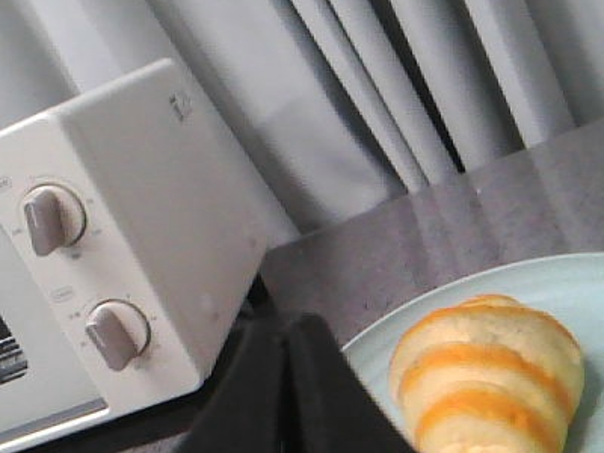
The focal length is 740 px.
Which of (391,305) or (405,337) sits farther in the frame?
(391,305)

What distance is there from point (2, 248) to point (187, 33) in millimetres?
372

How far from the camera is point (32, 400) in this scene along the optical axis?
0.46 metres

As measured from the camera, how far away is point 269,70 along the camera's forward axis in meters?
0.70

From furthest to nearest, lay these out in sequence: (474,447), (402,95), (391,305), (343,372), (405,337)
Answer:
(402,95) > (391,305) > (405,337) > (474,447) > (343,372)

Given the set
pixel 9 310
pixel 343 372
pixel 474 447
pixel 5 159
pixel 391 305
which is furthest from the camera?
pixel 391 305

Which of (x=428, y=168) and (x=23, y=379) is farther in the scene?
(x=428, y=168)

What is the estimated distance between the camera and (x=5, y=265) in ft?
1.38

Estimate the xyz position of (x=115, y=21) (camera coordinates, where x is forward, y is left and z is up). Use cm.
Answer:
(68.7, 17.6, 19.3)

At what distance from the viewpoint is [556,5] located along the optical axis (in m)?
0.65

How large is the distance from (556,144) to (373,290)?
0.23m

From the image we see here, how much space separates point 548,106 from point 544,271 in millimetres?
316

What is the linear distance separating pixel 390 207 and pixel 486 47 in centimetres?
16.6

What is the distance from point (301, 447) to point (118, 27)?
66.4 centimetres

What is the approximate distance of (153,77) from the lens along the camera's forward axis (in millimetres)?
504

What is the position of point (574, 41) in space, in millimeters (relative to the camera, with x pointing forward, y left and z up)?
(663, -246, 167)

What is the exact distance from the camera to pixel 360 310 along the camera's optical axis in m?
0.50

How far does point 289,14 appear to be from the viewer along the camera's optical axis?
26.53 inches

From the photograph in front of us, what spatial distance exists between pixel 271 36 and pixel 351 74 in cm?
9.1

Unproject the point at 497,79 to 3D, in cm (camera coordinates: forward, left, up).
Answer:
(66.2, -17.6, 13.3)

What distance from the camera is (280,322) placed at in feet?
1.77

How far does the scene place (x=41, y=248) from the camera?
388mm

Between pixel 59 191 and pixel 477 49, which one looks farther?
pixel 477 49
